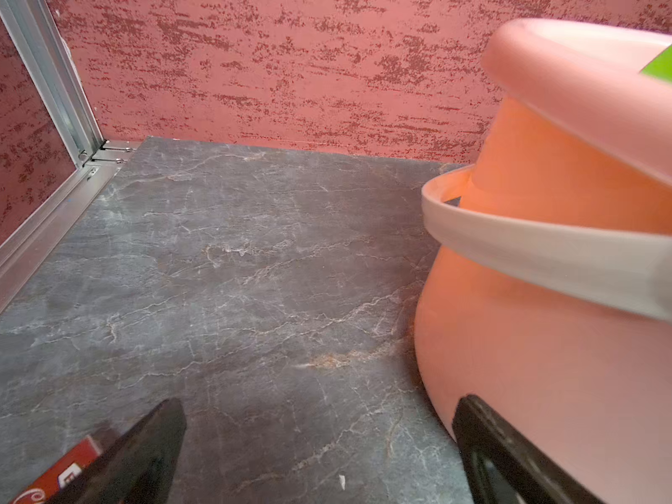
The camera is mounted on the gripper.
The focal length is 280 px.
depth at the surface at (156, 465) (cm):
8
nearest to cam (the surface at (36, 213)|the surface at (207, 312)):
surface at (207, 312)
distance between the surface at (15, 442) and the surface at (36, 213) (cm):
29
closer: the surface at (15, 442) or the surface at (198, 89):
surface at (15, 442)
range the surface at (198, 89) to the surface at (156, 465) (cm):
41
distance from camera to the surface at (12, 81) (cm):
28
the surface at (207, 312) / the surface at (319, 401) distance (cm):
10
